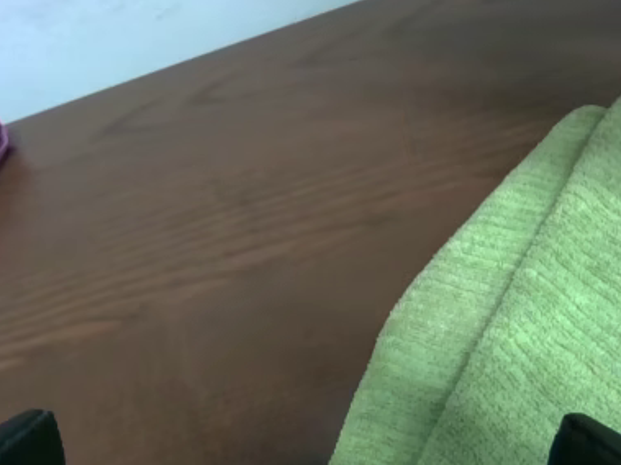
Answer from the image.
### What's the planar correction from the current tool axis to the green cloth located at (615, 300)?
Go 15.1 cm to the right and 6.0 cm down.

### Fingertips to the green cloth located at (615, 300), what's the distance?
I estimate 21.9 cm.

